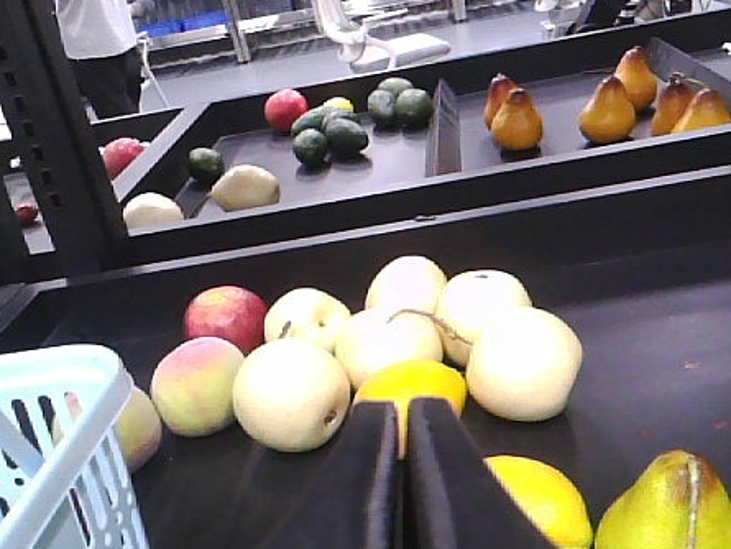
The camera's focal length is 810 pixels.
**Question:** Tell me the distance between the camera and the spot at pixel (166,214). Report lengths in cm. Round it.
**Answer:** 103cm

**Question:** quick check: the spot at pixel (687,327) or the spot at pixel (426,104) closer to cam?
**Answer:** the spot at pixel (687,327)

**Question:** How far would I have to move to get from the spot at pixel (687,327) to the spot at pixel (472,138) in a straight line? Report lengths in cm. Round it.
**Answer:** 67cm

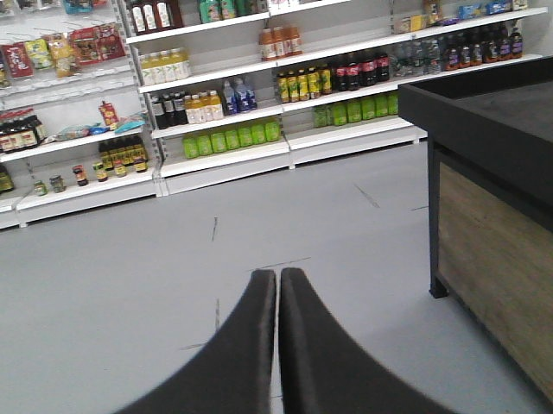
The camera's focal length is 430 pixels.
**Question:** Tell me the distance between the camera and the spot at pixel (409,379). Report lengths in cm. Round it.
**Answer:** 121cm

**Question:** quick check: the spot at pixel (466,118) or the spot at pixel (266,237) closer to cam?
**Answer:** the spot at pixel (466,118)

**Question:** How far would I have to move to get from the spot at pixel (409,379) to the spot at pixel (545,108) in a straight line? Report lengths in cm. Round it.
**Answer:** 80cm

